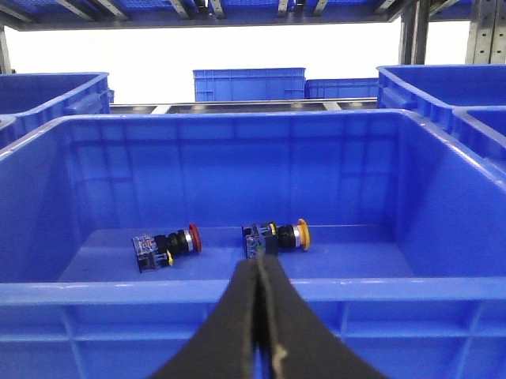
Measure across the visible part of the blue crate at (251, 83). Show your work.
Physical size ≈ 42.3 cm
Opposite edges: (195, 86), (304, 83)
Apparent size = √((304 - 195)² + (86 - 83)²) = 109 px
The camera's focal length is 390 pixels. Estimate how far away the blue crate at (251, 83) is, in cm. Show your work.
Depth = focal length · physical size / apparent size = 390 · 42.3 / 109 = 151.3 cm
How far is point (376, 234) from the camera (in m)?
0.512
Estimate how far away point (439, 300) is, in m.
0.183
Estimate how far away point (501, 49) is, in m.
1.301
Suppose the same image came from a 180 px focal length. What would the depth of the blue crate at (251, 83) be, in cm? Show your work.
Depth = focal length · physical size / apparent size = 180 · 42.3 / 109 = 69.9 cm
